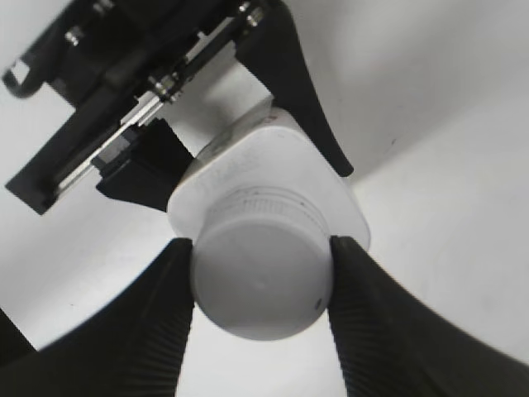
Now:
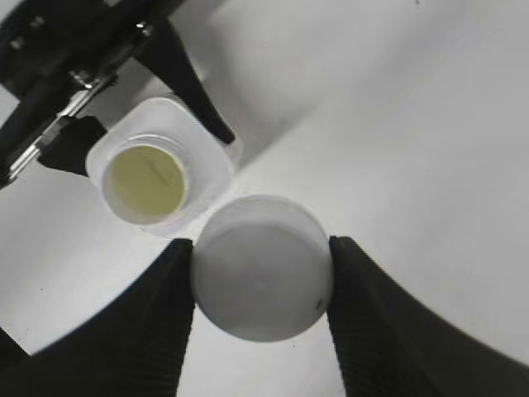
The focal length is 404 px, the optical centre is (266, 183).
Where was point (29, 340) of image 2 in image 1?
hidden
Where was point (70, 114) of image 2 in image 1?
[139, 123]
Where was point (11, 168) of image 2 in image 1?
[61, 185]
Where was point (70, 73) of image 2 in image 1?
[148, 80]
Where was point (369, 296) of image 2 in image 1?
on the gripper
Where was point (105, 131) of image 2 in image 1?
[177, 141]
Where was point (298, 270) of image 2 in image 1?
moved
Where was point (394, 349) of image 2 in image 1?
on the gripper
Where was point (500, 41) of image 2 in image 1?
out of view
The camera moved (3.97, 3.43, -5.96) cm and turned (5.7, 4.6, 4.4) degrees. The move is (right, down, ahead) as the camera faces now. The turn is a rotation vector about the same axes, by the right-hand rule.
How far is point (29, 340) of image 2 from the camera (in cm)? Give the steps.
In image 1: hidden, so can't triangulate
Depth by eye: about 31.7 cm
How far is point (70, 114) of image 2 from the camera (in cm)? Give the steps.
In image 1: (139, 123)
Lens distortion: small
With the camera's turn undone = (139, 123) rotated by (-5.7, -4.6, -4.4) degrees = (101, 174)
Shift in y = 174 - 114 = 60 px
Pixels from centre = 174 - 183 = -9 px
Depth = (focal length * move down - pixels from centre * move ahead) / shift = (404 * 3.43 - (-9) * (-5.96)) / 60 = (1385.72 - 53.64) / 60 = 1332.08 / 60 = 22.2 cm
